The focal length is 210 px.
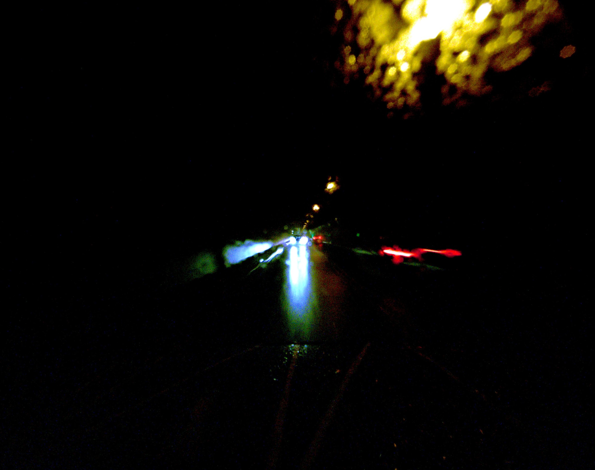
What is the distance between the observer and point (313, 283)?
730cm

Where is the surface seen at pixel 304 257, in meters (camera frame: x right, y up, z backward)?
(0.40, -1.55, -15.92)

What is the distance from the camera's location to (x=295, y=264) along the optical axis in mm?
12361

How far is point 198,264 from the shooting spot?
23.4ft

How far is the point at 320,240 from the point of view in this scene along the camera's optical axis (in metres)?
37.0

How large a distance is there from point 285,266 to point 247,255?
3352mm

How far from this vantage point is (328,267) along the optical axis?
35.0ft

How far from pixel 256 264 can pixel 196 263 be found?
14.8 ft

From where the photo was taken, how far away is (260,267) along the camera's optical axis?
1090 cm

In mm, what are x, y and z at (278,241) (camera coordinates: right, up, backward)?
(-3258, -609, -34332)

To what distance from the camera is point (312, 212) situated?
30419mm

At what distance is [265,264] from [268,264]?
8.7 inches

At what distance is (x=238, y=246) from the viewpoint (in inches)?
475

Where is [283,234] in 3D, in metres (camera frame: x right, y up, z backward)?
(-3.30, 0.63, -44.74)

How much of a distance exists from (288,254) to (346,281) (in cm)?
1091

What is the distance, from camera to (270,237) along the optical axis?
25.4 meters
